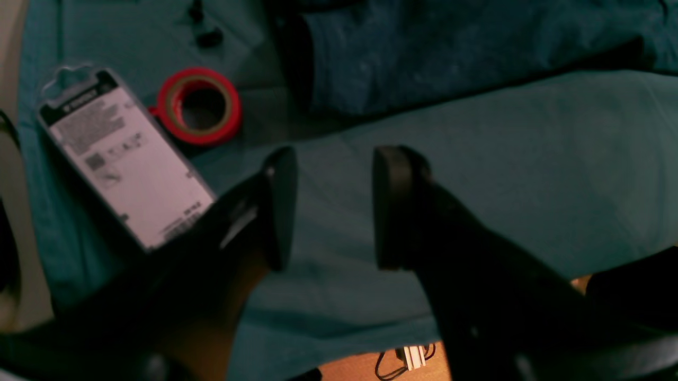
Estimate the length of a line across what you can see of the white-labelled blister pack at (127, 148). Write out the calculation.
Physical size ≈ 4.8 cm
Endpoints: (87, 181), (157, 124)
Size in the image = √((157 − 87)² + (181 − 124)²) = 90 px
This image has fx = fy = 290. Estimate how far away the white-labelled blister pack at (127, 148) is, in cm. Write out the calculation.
Distance = focal length × physical size ÷ size in the image = 290 × 4.8 ÷ 90 = 15.5 cm
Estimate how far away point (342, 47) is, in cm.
17.7
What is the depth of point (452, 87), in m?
0.20
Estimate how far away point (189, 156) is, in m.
0.18
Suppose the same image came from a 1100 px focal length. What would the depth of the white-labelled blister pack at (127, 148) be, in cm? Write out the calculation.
Distance = focal length × physical size ÷ size in the image = 1100 × 4.8 ÷ 90 = 58.7 cm
